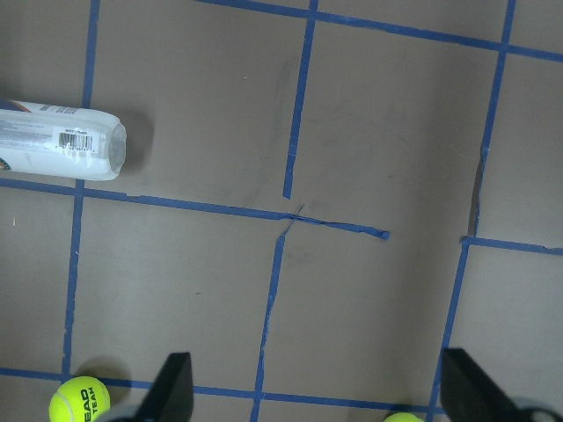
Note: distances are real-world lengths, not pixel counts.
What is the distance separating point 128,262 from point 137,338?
0.098m

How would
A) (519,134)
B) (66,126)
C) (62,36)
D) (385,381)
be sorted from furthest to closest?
1. (385,381)
2. (519,134)
3. (62,36)
4. (66,126)

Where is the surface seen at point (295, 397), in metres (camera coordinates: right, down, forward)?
(0.016, 0.242, 0.532)

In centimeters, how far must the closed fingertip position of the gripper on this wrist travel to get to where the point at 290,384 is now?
40.4

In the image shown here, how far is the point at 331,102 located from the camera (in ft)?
1.582

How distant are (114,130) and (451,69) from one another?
390mm

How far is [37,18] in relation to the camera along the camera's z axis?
1.470ft

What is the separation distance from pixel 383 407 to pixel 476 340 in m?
0.151

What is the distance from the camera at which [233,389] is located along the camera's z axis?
1.721 ft

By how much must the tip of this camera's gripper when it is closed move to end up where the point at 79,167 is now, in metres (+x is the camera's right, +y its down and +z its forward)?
(-0.217, -0.103, 0.251)

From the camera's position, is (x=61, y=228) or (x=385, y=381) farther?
(x=385, y=381)

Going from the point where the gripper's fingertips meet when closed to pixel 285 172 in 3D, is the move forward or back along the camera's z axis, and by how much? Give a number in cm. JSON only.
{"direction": "forward", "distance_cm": 33.0}

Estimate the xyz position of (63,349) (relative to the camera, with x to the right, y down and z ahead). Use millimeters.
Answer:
(-270, 169, 502)

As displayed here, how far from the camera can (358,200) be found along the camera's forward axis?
501mm

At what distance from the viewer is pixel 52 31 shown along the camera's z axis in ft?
1.480

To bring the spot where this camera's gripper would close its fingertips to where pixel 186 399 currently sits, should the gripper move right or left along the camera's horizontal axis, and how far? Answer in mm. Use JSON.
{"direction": "left", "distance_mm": 45}

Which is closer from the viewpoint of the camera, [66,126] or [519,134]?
[66,126]

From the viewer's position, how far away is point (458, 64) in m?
0.486

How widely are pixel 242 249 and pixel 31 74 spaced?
1.018 feet

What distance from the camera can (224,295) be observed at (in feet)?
1.661

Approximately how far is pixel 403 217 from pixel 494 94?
0.605 ft

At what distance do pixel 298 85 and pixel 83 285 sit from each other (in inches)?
13.83

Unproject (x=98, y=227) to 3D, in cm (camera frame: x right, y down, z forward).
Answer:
(-21.8, 1.8, 48.5)

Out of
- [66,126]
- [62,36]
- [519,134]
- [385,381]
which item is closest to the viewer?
[66,126]

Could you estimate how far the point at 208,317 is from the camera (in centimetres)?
50.9

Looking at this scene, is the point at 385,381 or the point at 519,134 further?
the point at 385,381

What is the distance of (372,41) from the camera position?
476 mm
